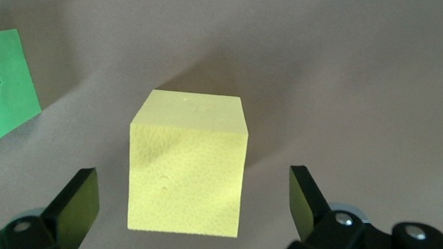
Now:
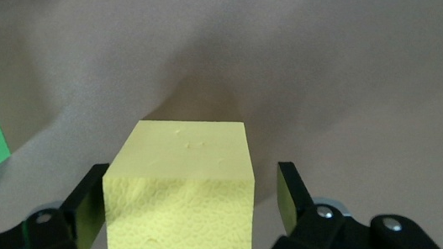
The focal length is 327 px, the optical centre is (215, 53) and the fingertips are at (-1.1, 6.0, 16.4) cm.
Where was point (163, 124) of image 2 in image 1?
[174, 94]
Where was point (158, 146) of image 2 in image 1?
[171, 108]
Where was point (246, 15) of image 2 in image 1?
[249, 8]
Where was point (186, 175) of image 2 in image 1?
[194, 127]
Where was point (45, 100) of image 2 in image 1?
[75, 67]
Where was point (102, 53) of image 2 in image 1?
[126, 30]
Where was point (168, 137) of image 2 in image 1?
[178, 102]
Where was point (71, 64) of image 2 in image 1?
[99, 38]
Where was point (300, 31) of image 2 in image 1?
[293, 25]
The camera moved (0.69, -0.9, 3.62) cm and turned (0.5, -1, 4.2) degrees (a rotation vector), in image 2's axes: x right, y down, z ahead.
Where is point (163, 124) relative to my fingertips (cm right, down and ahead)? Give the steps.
Match in image 1: (174, 94)
Lens distortion: small, but the point shifts too little to triangulate reliably
Estimated depth ≈ 17.9 cm
Right of the camera = (x - centre x) · depth / focal length = (163 - 215) · 17.9 / 327 = -2.8 cm
Down from the camera = (y - centre y) · depth / focal length = (124 - 53) · 17.9 / 327 = 3.9 cm
From the fingertips = (right, down, depth) - fingertips = (-2.8, 3.9, 17.9) - (-1.1, 6.0, 16.4) = (-1.7, -2.1, 1.5) cm
Would closing now pinch that exact spot? no
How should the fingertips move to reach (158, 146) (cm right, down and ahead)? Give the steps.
Match in image 1: (171, 108)
Lens distortion: small
Without the rotation = (171, 108) rotated by (-0.5, 1, -4.2) degrees = (181, 114)
Shift in y = 114 - 146 = -32 px
Pixels from centre = 114 - 53 = 61 px
Depth = (focal length · move down - pixels from centre · move ahead) / shift = (327 · (-0.9) - 61 · 3.62) / (-32) = (-294.3 - 220.82) / (-32) = -515.12 / (-32) = 16.1 cm
Right of the camera = (x - centre x) · depth / focal length = (158 - 215) · 16.1 / 327 = -2.8 cm
Down from the camera = (y - centre y) · depth / focal length = (146 - 53) · 16.1 / 327 = 4.6 cm
From the fingertips = (right, down, depth) - fingertips = (-2.8, 4.6, 16.1) - (-1.1, 6.0, 16.4) = (-1.7, -1.4, -0.3) cm
Would closing now pinch that exact spot? maybe
